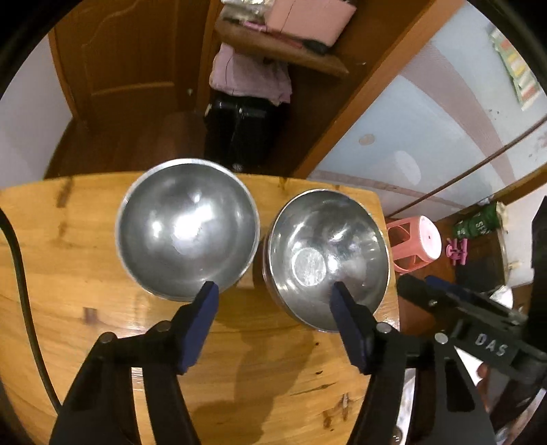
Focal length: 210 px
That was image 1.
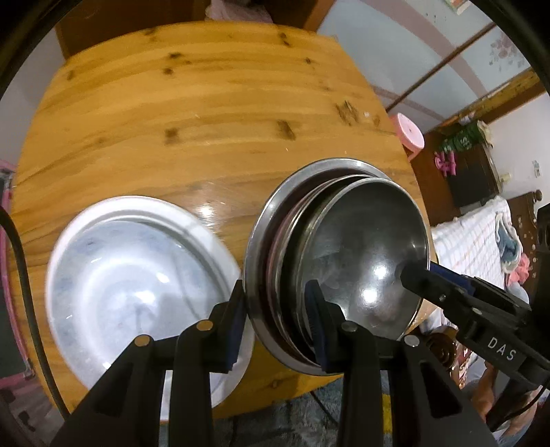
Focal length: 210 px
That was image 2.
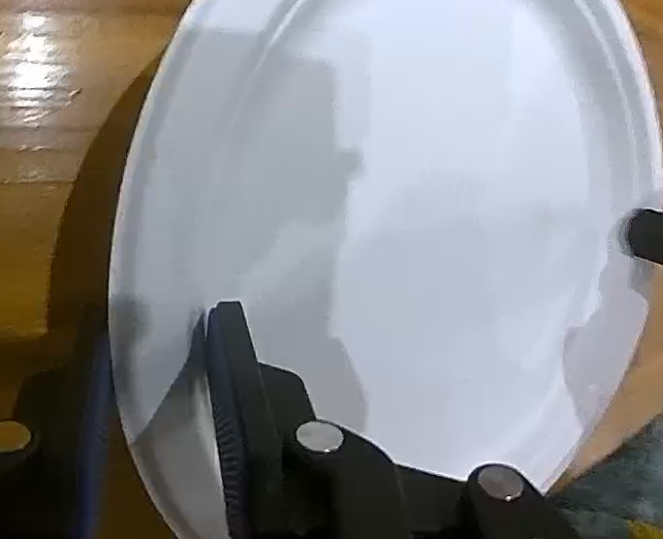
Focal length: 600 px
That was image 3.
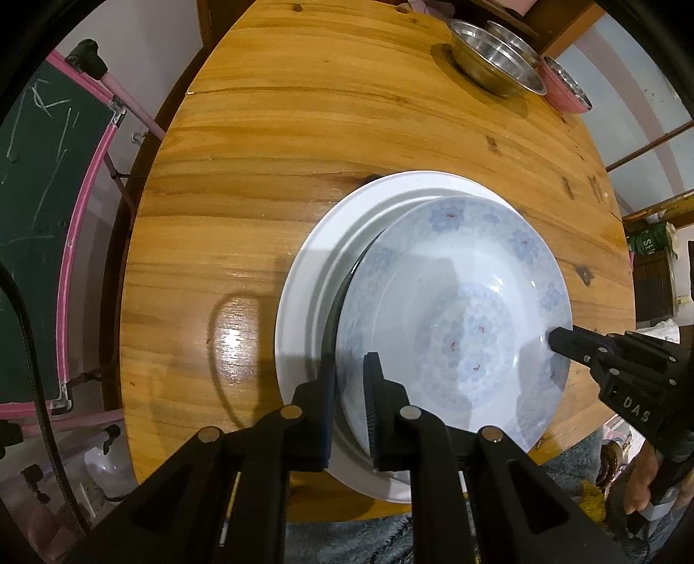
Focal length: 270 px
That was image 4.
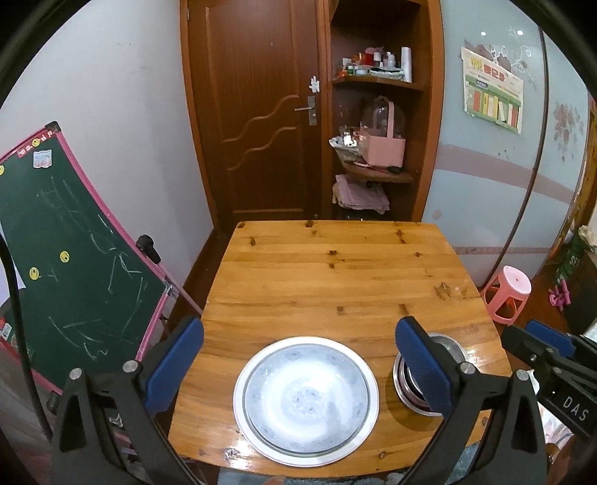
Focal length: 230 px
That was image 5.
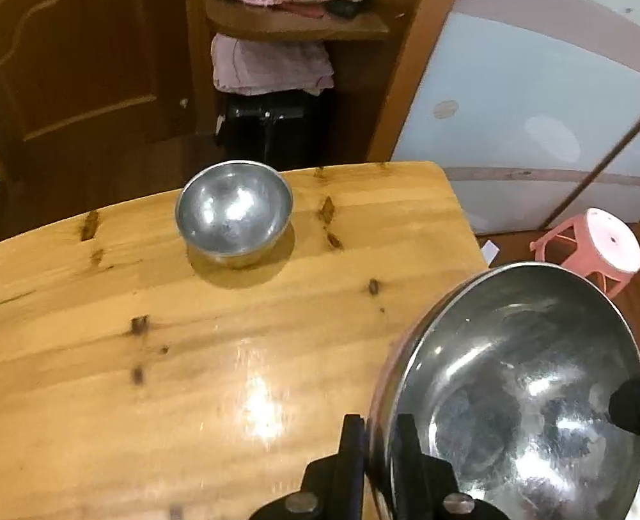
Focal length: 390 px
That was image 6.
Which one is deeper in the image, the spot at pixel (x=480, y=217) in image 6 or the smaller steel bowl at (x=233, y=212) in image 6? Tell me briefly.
Probably the spot at pixel (x=480, y=217) in image 6.
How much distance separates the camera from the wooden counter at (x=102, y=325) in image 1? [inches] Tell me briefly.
5 in.
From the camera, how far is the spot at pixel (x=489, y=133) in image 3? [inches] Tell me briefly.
8 in, roughly.
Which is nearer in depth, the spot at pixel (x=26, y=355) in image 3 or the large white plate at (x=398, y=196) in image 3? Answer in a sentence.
The closer one is the spot at pixel (x=26, y=355) in image 3.
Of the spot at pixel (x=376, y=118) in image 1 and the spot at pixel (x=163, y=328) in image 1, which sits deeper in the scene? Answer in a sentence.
The spot at pixel (x=376, y=118) in image 1 is deeper.
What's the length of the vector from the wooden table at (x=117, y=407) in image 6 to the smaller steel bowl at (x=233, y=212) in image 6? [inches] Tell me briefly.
Looks like 8 in.
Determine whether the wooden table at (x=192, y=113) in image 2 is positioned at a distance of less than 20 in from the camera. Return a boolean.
True
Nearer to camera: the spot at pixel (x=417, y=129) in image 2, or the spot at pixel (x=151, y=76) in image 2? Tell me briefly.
Closer: the spot at pixel (x=151, y=76) in image 2
